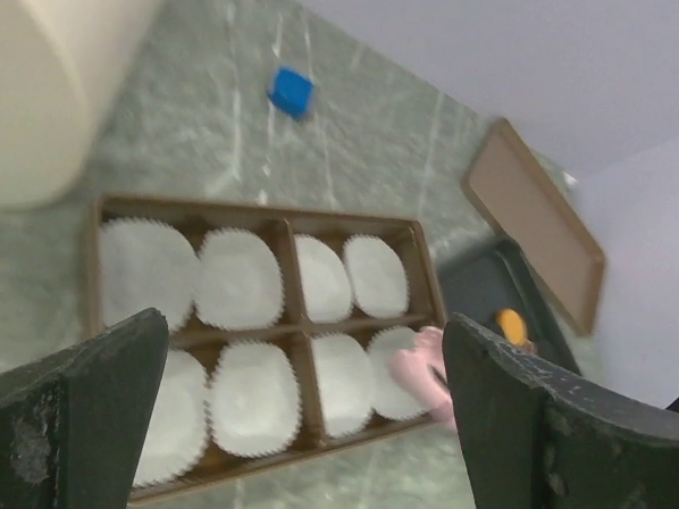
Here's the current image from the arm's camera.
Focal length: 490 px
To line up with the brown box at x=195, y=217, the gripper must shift left.
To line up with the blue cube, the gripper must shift left.
